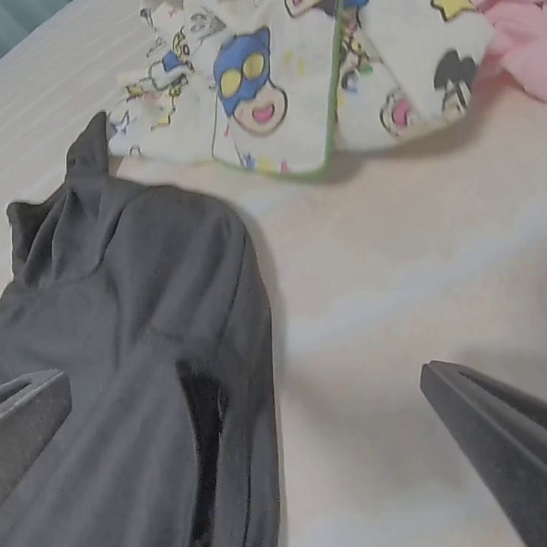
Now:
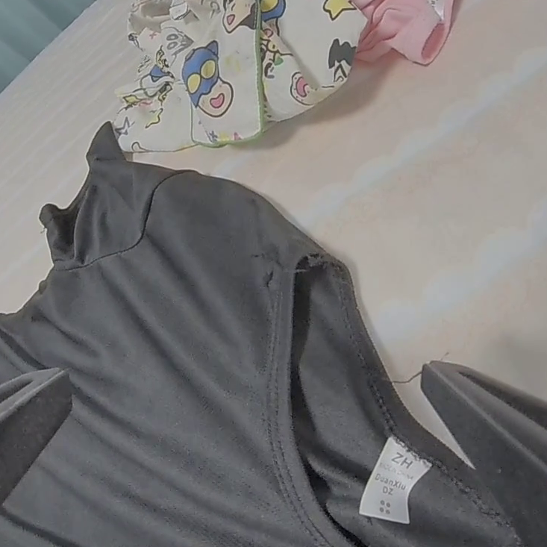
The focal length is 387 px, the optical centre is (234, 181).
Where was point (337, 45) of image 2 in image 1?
[453, 58]
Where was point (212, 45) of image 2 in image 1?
[262, 33]
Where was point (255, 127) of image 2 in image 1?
[316, 157]
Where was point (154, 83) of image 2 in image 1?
[165, 73]
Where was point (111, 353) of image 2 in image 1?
[82, 444]
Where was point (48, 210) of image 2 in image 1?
[16, 208]
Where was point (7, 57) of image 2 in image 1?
[7, 27]
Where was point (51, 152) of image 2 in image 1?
[36, 138]
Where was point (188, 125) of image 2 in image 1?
[208, 136]
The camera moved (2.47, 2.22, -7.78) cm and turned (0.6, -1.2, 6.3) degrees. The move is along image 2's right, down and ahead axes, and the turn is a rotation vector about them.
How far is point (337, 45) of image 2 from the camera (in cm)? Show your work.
Same point in image 1: (453, 58)
Lens distortion: too large to triangulate
Depth: about 21.6 cm
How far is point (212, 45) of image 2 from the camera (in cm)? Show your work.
Same point in image 1: (262, 33)
Lens distortion: small
Corrected for the turn = (262, 33) rotated by (-0.6, 1.2, -6.3) degrees = (254, 35)
Shift in x = 254 - 212 = 42 px
Pixels from centre = 254 - 234 = 20 px
Depth = (focal length * move right - pixels from centre * move ahead) / shift = (387 * 2.47 - 20 * (-7.78)) / 42 = (955.89 - (-155.6)) / 42 = 1111.49 / 42 = 26.5 cm
